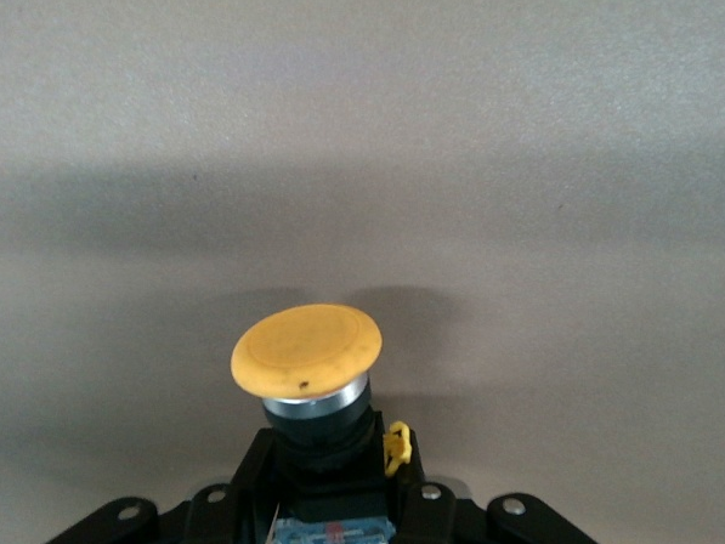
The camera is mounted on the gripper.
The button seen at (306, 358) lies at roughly 11.5 cm from the camera.
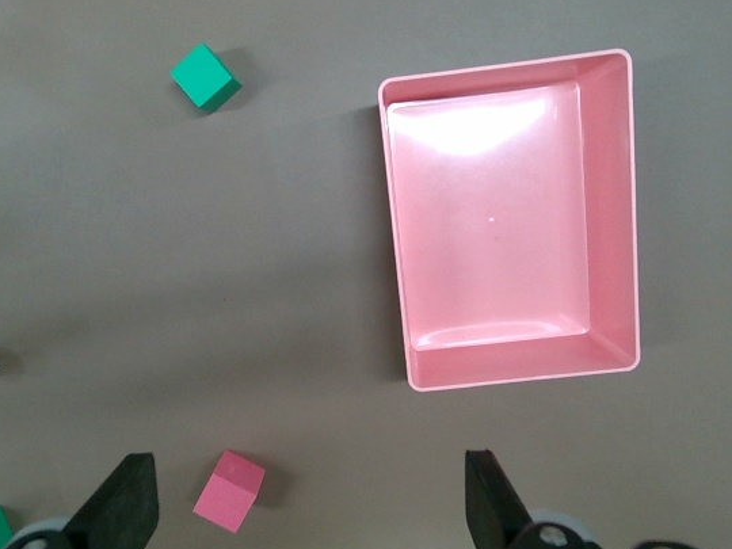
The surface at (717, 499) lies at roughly 69.2 cm from the camera.
